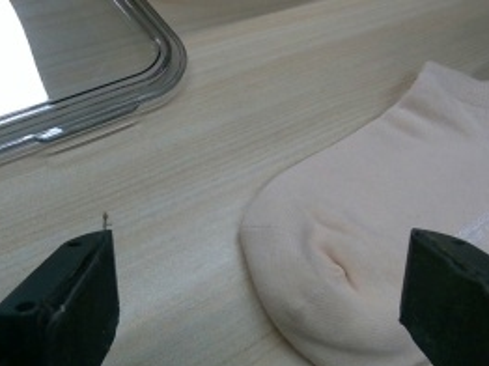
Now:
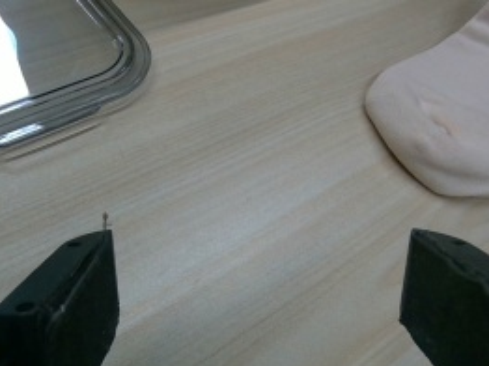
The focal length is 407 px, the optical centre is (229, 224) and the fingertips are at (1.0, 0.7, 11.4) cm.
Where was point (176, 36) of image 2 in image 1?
[211, 38]
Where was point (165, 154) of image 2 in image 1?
[200, 152]
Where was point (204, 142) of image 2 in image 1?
[238, 142]
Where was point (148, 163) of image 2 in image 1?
[184, 161]
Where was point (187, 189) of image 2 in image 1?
[222, 187]
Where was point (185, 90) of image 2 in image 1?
[221, 91]
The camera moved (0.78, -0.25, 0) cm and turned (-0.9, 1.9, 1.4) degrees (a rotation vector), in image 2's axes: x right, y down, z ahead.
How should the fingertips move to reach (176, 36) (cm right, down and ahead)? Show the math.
Same point in image 1: (211, 38)
Lens distortion: small
With the camera's turn undone = (211, 38) rotated by (0.9, -1.9, -1.4) degrees = (193, 30)
Disparity in x = 193 - 176 = 17 px
Pixels from centre = 193 - 229 = -36 px
Depth = (focal length * move right - pixels from centre * move ahead) / disparity = (407 * 0.78 - (-36) * 0) / 17 = (317.46 - 0) / 17 = 317.46 / 17 = 18.7 cm
Right of the camera = (x - centre x) * depth / focal length = (176 - 229) * 18.7 / 407 = -2.4 cm
Down from the camera = (y - centre y) * depth / focal length = (36 - 224) * 18.7 / 407 = -8.6 cm
Offset = (right, down, depth) - fingertips = (-2.4, -8.6, 18.7) - (1.0, 0.7, 11.4) = (-3.4, -9.3, 7.3) cm
Would closing now pinch that exact spot? no
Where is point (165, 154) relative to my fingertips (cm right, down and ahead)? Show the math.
Same point in image 1: (200, 152)
Lens distortion: small
With the camera's turn undone = (200, 152) rotated by (0.9, -1.9, -1.4) degrees = (184, 146)
Disparity in x = 184 - 165 = 19 px
Pixels from centre = 184 - 229 = -45 px
Depth = (focal length * move right - pixels from centre * move ahead) / disparity = (407 * 0.78 - (-45) * 0) / 19 = (317.46 - 0) / 19 = 317.46 / 19 = 16.7 cm
Right of the camera = (x - centre x) * depth / focal length = (165 - 229) * 16.7 / 407 = -2.6 cm
Down from the camera = (y - centre y) * depth / focal length = (154 - 224) * 16.7 / 407 = -2.9 cm
Offset = (right, down, depth) - fingertips = (-2.6, -2.9, 16.7) - (1.0, 0.7, 11.4) = (-3.6, -3.6, 5.3) cm
Would closing now pinch that exact spot? no
